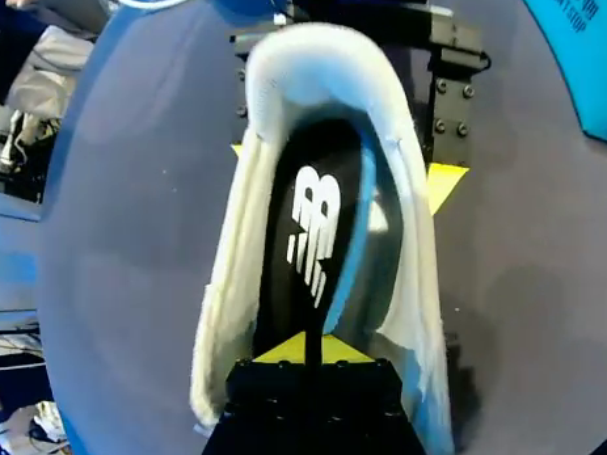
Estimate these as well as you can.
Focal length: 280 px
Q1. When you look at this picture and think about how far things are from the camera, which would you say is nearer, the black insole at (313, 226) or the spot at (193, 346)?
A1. the black insole at (313, 226)

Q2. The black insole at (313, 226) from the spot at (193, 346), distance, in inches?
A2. about 5.7 inches

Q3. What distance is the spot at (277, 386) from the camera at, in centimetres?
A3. about 7.6 centimetres

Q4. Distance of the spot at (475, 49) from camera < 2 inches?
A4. no

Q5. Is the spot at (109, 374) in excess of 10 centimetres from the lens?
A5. yes

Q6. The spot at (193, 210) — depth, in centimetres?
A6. about 19.7 centimetres

